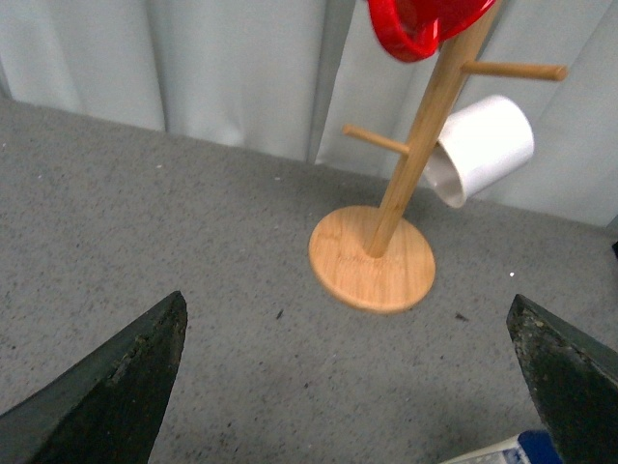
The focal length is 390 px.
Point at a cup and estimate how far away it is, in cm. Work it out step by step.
Location: (486, 140)
Edges: (427, 180), (524, 115)
Size in pixels = √((524 − 427)² + (180 − 115)²) = 117 px
Real size ≈ 9.2 cm
Distance from the camera = focal length × real size ÷ size in pixels = 390 × 9.2 ÷ 117 = 30.7 cm
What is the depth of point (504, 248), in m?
0.442
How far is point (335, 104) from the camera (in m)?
0.410
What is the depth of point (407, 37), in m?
0.173
